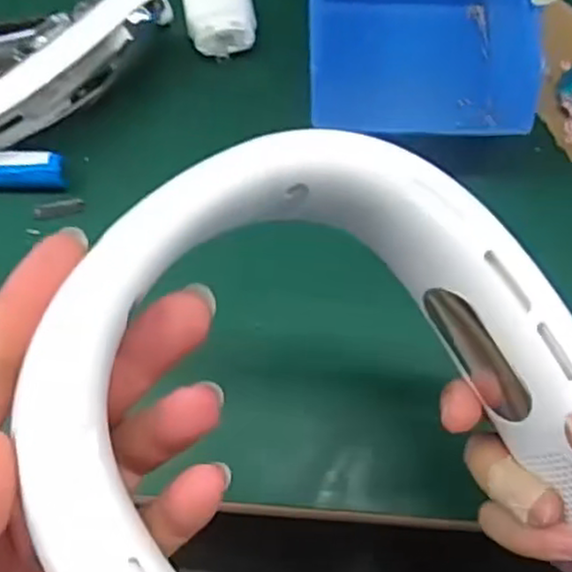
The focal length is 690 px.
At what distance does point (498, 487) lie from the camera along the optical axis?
25.7 cm

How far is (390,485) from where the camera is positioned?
0.35 meters

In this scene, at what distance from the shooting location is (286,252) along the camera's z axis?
0.35 metres

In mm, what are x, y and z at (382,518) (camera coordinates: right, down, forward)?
(47, 114, 319)

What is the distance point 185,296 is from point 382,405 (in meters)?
0.18

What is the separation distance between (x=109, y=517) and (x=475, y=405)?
0.15m

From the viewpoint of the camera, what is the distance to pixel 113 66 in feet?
1.35

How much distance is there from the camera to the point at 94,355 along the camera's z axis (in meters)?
0.17

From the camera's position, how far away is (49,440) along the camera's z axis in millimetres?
167

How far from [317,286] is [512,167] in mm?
150

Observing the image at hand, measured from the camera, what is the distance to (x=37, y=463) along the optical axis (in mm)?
165

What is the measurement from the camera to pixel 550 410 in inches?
9.34

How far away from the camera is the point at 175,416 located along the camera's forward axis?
18.6cm

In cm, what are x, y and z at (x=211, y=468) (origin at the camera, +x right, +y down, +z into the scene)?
(-2.0, 5.1, 18.3)

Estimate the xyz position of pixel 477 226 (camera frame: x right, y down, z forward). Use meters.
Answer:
(0.065, -0.018, 0.237)
